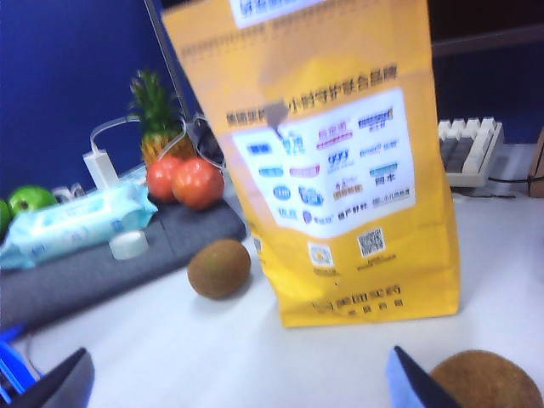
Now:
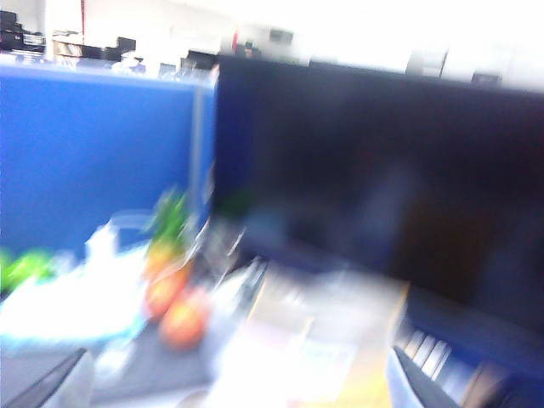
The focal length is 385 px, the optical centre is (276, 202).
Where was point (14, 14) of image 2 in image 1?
out of view
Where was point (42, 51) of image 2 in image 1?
hidden
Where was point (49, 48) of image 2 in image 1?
hidden
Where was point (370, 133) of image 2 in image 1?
out of view
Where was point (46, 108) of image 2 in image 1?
out of view
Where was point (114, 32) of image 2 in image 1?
hidden
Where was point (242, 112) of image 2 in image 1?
out of view
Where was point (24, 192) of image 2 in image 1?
out of view
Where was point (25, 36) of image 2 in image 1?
out of view
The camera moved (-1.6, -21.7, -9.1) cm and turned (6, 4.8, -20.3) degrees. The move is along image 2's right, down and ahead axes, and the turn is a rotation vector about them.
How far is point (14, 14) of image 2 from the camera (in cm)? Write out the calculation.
Same point in image 1: out of view, so can't triangulate
Depth by eye ~ 333.5 cm
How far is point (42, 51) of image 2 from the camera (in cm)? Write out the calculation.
Same point in image 1: hidden, so can't triangulate
Depth by eye ~ 349.1 cm
